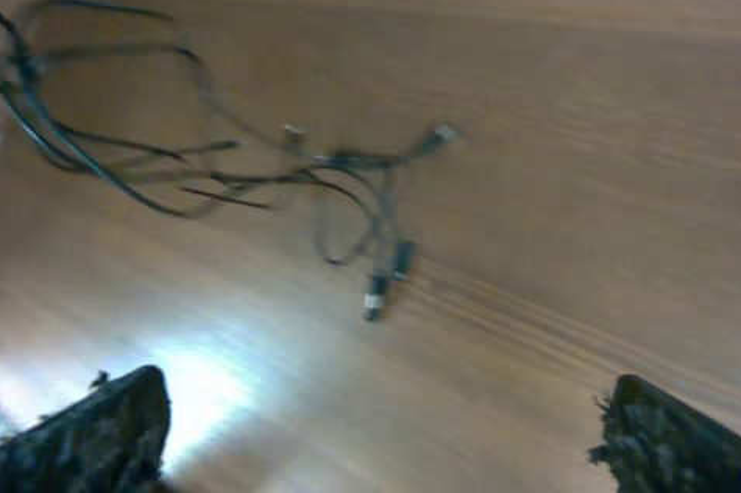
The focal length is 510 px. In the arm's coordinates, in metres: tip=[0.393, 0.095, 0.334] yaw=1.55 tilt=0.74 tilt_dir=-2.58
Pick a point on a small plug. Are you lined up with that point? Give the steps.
Small plug: at (378, 281)
Where the gripper would land, going straight down: (590, 323)
Offset right in the image ≈ -0.190 m
Offset up in the image ≈ 0.033 m
Image right, in the arm's axes = (cos(yaw), sin(yaw)) = (cos(1.55), sin(1.55)) = (0.021, 1.000)
Image up, in the arm's axes = (-sin(yaw), cos(yaw)) = (-1.000, 0.021)
Move = offset right × image right + offset up × image up = -0.190 × (0.021, 1.000) + 0.033 × (-1.000, 0.021) = (-0.037, -0.189) m
Target = tip + move = (0.393, 0.095) + (-0.037, -0.189) = (0.356, -0.094) m
Distance to move = √((-0.037)² + (-0.189)²) = 0.193 m
Lined up (within 0.02 m)? 0.193 ≥ 0.02, so no
